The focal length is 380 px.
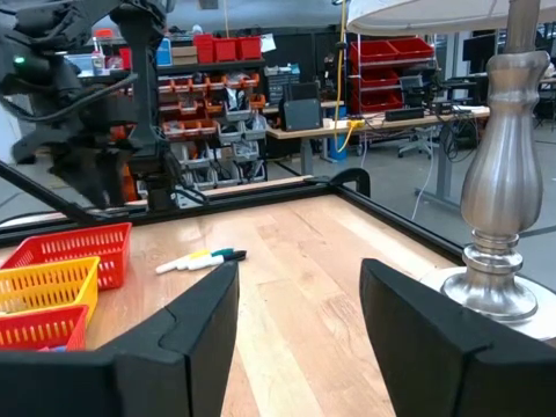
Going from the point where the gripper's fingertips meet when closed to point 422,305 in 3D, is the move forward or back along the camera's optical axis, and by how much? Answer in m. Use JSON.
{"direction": "back", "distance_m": 0.033}

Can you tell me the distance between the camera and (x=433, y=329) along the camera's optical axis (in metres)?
0.069

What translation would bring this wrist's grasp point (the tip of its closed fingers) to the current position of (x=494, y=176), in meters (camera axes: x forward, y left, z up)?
(0.189, -0.163, 0.044)

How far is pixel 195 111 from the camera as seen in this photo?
223.7 centimetres

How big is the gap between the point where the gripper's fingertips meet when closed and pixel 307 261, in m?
0.408

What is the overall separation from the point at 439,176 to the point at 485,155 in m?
2.899

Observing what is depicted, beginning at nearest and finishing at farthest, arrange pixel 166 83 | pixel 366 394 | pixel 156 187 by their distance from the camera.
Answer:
pixel 366 394 → pixel 156 187 → pixel 166 83

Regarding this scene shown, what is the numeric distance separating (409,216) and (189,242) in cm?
251.4

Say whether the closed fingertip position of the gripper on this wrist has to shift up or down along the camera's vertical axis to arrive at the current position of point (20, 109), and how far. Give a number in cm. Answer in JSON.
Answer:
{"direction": "up", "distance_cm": 13.0}

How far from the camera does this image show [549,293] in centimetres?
34.0

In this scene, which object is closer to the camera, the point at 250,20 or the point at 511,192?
the point at 511,192

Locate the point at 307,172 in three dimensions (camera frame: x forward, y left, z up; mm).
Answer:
(2750, -212, 266)

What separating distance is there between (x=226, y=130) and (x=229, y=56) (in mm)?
427

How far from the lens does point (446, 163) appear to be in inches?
114.10

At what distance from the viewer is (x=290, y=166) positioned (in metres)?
3.777

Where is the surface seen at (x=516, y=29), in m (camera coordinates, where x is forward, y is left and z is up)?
(0.272, -0.169, 0.128)

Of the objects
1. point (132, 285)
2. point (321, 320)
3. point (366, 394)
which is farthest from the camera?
point (132, 285)

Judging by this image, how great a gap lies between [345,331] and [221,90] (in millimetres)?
2040

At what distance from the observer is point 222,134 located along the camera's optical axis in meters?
2.250

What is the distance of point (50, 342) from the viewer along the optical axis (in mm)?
333

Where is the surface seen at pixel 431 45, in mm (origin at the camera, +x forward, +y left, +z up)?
(4634, -1869, 1988)

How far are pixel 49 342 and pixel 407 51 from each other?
4.994 metres

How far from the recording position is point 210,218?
2.311 feet

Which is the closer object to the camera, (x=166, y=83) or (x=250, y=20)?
(x=166, y=83)

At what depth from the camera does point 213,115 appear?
224.8cm

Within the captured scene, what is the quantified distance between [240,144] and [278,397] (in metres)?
2.099

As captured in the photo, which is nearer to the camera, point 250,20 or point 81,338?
point 81,338
